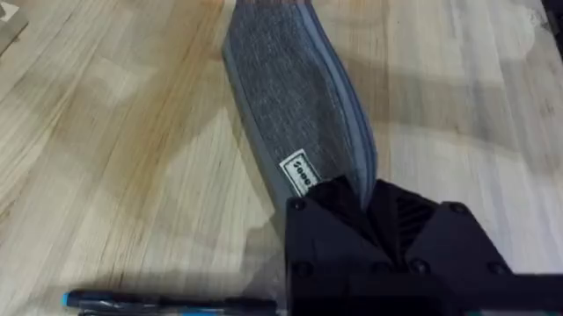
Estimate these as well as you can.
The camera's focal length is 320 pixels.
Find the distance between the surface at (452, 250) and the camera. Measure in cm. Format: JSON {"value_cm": 10.6}
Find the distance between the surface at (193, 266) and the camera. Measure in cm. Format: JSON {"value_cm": 22.0}
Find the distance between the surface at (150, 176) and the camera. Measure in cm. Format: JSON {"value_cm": 24.0}
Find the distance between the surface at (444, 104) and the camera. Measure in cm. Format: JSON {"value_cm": 33.5}
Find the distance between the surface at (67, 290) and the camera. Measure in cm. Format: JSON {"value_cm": 20.0}
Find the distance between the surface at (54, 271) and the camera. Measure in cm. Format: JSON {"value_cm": 20.2}
